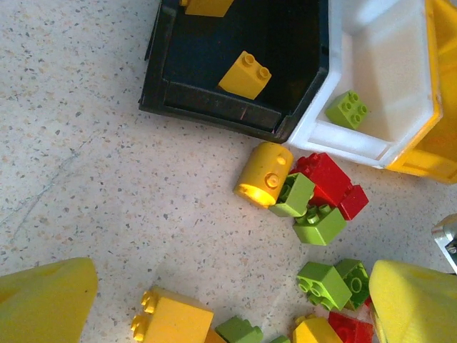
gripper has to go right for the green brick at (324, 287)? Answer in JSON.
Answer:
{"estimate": true}
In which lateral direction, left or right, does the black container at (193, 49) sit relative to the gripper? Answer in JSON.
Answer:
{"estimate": "left"}
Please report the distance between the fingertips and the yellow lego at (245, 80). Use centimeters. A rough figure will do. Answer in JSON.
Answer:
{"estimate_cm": 17}
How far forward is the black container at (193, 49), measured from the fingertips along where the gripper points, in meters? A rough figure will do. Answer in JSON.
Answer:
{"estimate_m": 0.19}
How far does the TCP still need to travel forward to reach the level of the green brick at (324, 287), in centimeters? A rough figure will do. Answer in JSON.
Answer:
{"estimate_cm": 9}
